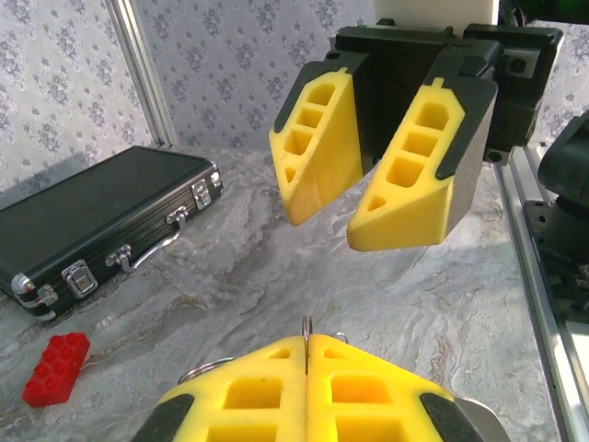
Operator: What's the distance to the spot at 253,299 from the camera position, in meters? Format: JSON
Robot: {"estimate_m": 0.402}
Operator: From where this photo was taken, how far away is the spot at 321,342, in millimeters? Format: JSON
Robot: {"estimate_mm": 86}
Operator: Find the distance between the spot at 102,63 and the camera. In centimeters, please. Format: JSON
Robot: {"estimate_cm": 71.4}
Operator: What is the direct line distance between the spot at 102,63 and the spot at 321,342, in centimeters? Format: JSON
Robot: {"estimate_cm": 82.0}
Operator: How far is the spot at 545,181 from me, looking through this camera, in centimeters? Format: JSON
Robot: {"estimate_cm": 36.0}
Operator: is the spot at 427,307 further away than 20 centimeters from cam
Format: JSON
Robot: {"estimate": true}
